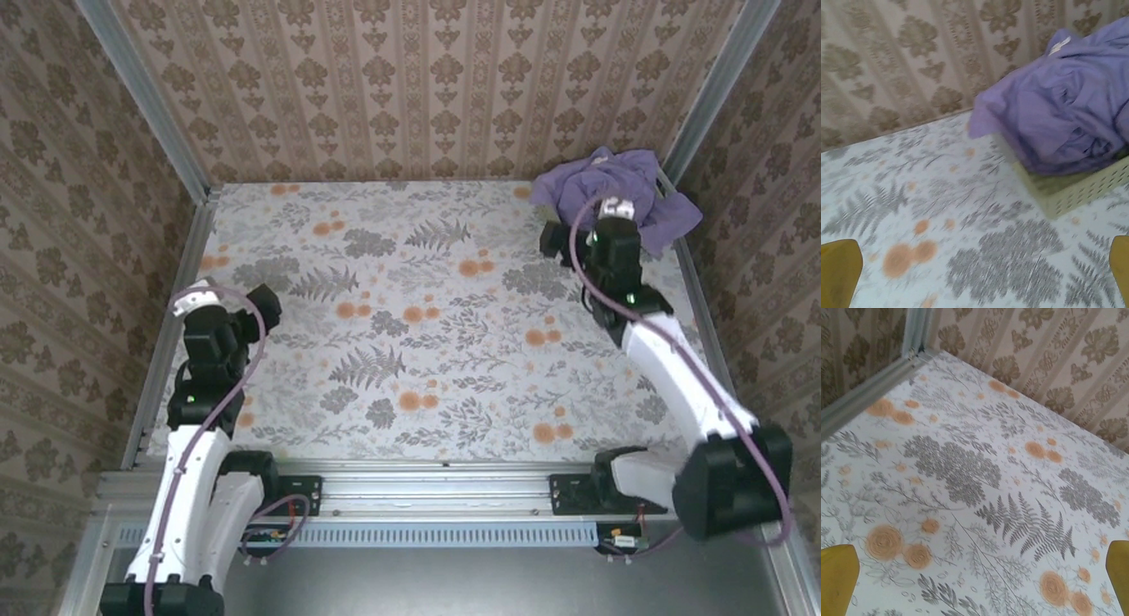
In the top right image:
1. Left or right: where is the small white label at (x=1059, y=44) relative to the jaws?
right
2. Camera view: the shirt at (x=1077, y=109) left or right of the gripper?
right
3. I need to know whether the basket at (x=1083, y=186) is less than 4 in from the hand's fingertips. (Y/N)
N
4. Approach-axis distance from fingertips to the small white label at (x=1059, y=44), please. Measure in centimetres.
32 cm
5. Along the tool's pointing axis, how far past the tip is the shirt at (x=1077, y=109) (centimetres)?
27 cm
